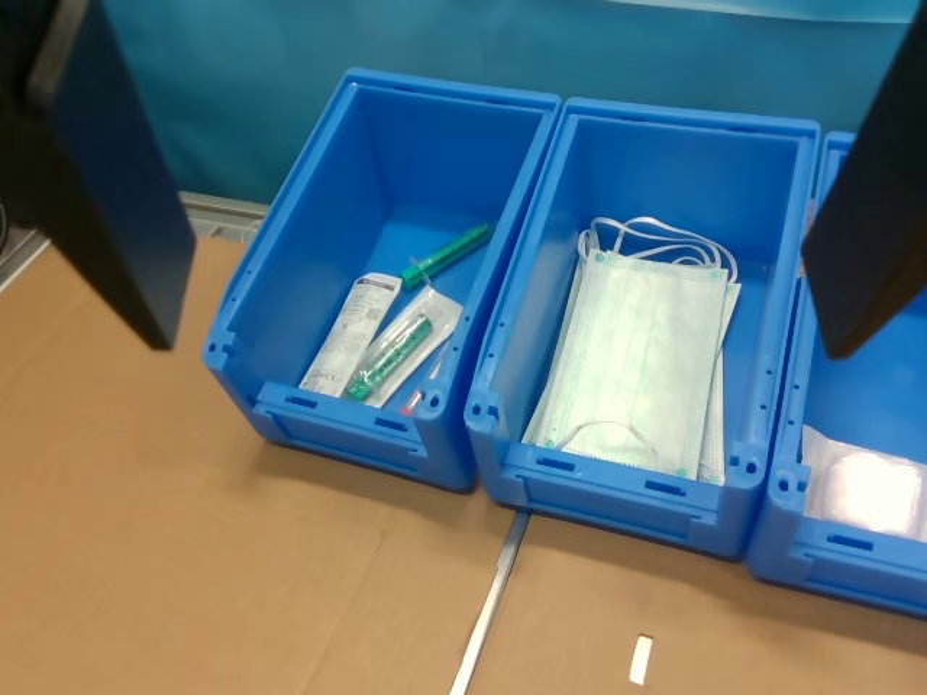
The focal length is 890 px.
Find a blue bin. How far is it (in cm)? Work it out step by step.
Pixel: (410, 159)
Edges: (330, 455), (415, 78)
Apparent size = sqrt((415 - 330)^2 + (455 - 78)^2) = 386 px
Actual size: about 26.1 cm
Depth = focal length * actual size / apparent size = 890 * 26.1 / 386 = 60.2 cm
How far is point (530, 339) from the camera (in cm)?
53.5
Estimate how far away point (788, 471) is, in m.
0.412
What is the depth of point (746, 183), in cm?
56.2
